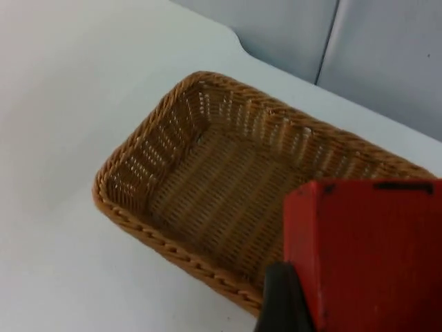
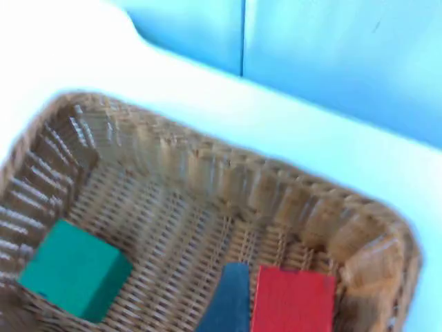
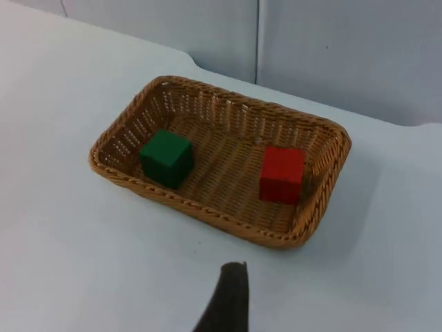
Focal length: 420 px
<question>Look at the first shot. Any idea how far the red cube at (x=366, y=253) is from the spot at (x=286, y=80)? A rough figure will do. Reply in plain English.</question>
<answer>My estimate is 47 centimetres.</answer>
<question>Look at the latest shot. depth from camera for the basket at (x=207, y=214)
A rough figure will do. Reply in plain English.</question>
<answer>Looks like 46 centimetres.</answer>
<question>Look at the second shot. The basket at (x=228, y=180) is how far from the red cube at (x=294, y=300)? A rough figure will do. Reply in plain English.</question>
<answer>My estimate is 10 centimetres.</answer>
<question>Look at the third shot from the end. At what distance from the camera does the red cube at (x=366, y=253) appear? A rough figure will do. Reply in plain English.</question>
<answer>9 centimetres.</answer>
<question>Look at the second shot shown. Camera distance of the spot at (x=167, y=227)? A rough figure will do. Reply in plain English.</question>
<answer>Roughly 34 centimetres.</answer>
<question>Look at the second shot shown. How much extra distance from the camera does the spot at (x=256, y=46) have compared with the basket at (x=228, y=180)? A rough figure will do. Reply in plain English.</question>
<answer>The gap is 8 centimetres.</answer>
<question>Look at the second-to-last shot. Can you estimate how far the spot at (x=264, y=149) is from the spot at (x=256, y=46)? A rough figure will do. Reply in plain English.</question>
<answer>~10 centimetres</answer>
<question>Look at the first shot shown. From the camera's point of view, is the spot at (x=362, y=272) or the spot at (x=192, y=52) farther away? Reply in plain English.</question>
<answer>The spot at (x=192, y=52) is further away.</answer>
